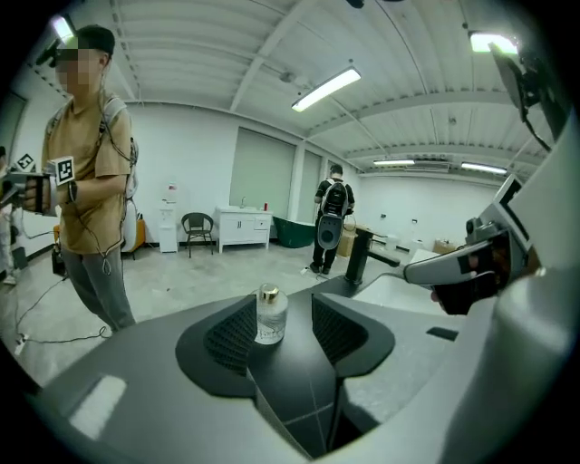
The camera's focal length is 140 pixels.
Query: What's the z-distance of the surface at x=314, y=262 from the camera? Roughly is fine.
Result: 2.1 metres
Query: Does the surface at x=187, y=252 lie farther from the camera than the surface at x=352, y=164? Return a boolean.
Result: false
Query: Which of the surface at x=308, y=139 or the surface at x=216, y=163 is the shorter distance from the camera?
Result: the surface at x=216, y=163
